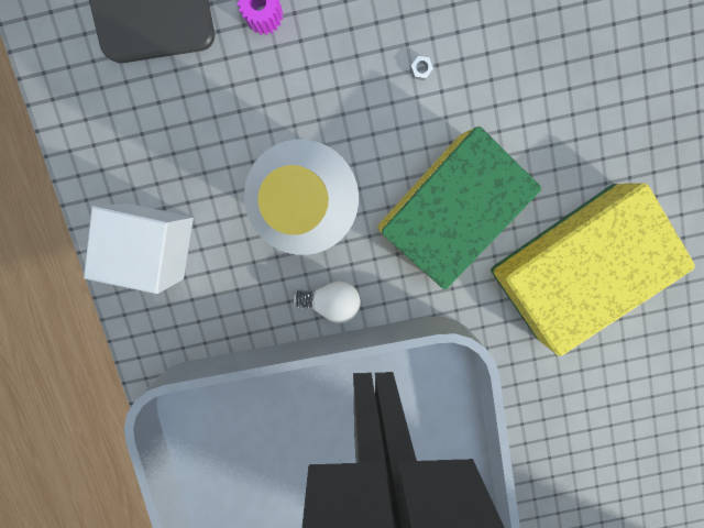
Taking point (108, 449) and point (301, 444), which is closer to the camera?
point (301, 444)

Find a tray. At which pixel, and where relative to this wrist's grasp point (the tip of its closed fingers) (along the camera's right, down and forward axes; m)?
(308, 418), offset (-0.041, 0.073, 0.185)

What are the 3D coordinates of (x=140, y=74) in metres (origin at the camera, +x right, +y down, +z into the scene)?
(-0.143, -0.128, 0.285)

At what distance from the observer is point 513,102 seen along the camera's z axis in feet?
0.958

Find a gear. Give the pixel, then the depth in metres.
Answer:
[263,18], 0.261 metres

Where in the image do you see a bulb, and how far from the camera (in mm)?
[331,301], 286 mm

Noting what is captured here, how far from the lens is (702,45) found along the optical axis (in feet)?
0.942

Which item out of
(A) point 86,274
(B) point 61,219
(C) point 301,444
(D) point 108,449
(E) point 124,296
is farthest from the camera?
(D) point 108,449

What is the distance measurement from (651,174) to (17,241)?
1.158 meters

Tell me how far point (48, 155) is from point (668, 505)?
550 millimetres

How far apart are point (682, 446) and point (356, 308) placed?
0.957 feet

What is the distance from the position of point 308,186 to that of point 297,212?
0.040 ft

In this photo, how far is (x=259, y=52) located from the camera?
28.4 centimetres

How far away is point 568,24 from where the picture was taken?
284mm

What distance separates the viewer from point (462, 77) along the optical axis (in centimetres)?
28.8

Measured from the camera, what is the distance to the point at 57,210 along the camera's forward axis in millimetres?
934

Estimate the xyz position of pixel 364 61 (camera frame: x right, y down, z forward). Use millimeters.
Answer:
(9, -137, 286)

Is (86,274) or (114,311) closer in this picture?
(86,274)

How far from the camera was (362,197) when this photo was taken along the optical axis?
30.2 cm

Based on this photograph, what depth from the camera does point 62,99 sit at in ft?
0.941

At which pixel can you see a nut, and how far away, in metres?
(426, 64), 0.283 metres

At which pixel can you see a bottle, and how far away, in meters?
(300, 197), 0.182 meters

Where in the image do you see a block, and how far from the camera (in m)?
(136,246), 0.259 m
